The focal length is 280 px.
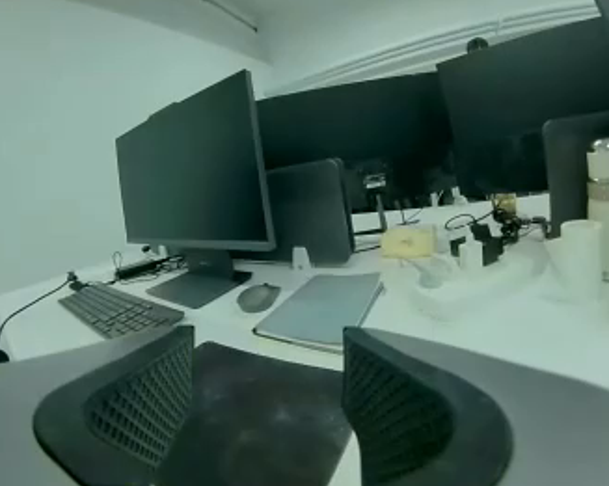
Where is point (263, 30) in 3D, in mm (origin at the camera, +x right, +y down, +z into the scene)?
(-529, -3130, 3387)

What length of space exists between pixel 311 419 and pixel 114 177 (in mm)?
2043

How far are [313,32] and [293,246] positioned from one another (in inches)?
143.00

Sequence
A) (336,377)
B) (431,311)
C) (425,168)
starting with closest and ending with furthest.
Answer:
(336,377) < (431,311) < (425,168)

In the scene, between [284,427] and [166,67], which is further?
[166,67]

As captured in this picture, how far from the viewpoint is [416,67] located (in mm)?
2784

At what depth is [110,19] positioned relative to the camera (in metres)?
1.50

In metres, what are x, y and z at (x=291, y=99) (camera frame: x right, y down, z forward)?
(-0.029, -0.406, 0.729)

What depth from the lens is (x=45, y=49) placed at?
111.0cm

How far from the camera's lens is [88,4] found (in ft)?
4.30

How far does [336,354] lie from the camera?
367mm

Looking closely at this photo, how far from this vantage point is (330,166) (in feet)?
1.93

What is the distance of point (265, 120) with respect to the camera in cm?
74.0

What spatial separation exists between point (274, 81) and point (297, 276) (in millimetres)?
3759

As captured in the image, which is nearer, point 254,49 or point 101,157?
point 101,157

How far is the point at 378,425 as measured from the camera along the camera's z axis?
10.0cm

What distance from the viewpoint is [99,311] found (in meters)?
0.51

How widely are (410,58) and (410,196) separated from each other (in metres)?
2.83

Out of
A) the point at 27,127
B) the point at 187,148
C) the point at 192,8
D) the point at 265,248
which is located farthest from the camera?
the point at 192,8

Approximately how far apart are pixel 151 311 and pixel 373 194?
2.134 feet

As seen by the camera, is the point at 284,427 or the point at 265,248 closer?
the point at 284,427

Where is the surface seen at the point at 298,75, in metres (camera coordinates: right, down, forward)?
(-0.024, -2.251, 3.368)

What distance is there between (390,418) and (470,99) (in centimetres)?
78.0
